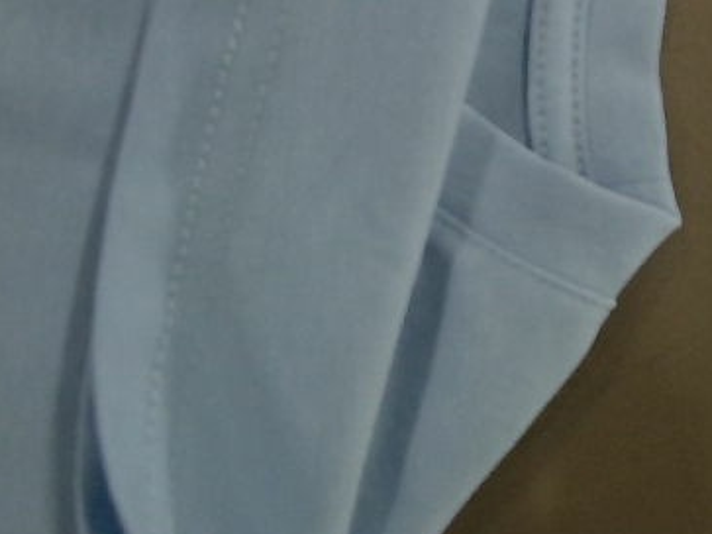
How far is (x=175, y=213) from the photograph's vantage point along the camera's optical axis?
145mm

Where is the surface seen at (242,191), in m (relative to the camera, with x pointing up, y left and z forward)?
(0.012, 0.018, 0.145)

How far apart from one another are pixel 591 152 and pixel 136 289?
7.9 centimetres

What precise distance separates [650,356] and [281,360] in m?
0.066

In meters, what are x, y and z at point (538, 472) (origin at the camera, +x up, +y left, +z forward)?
(-0.036, -0.032, 0.159)

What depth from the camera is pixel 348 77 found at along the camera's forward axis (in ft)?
0.474

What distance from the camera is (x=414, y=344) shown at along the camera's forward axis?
0.501 feet

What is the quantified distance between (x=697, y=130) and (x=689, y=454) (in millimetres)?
59

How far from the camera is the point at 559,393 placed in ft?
0.521

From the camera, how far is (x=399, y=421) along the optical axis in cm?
15.3

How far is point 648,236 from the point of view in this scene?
0.154 meters

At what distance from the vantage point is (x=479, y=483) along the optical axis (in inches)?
6.10

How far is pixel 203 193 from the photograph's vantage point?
145 mm

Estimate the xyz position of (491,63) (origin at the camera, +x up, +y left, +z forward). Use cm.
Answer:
(3.5, -2.3, 15.2)

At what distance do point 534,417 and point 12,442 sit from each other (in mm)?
84

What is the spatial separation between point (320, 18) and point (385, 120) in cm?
1.9

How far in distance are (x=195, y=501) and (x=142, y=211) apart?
0.048m

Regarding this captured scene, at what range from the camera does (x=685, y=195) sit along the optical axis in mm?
159
